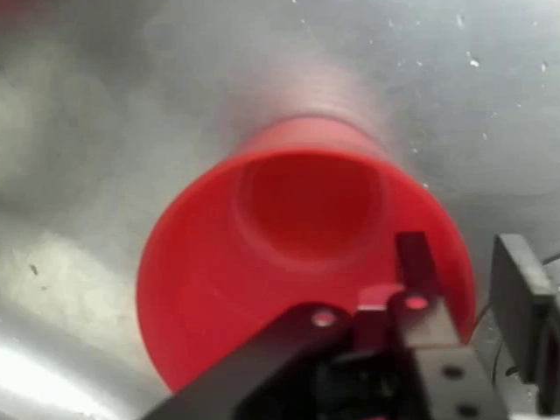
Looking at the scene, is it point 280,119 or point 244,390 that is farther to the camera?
point 280,119

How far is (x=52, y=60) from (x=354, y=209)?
112 mm

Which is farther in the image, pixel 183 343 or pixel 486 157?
pixel 486 157

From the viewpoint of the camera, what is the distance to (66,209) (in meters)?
0.24

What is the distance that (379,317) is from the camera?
0.13m

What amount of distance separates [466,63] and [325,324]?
0.12m

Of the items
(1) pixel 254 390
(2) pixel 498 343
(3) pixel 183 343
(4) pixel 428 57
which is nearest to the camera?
(1) pixel 254 390

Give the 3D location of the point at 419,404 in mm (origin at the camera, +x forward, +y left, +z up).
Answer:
(90, -20, -28)

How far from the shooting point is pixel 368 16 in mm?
203

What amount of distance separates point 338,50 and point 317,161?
3.8cm

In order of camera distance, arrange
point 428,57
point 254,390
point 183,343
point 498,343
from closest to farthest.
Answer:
point 254,390, point 183,343, point 428,57, point 498,343

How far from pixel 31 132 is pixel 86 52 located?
1.36 inches

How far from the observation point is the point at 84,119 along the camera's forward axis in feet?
0.74

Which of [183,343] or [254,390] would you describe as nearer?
[254,390]

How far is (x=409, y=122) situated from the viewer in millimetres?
213

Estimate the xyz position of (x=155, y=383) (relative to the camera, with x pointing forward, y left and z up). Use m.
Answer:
(0.251, 0.046, -0.066)

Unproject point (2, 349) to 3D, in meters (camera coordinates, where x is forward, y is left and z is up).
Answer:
(0.238, 0.096, -0.049)

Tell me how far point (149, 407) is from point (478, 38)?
178 mm

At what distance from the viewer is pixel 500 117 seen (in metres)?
0.21

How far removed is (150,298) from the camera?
6.23 inches

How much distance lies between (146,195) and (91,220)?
0.073ft

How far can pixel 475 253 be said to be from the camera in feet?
0.74

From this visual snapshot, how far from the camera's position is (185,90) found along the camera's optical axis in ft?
0.72
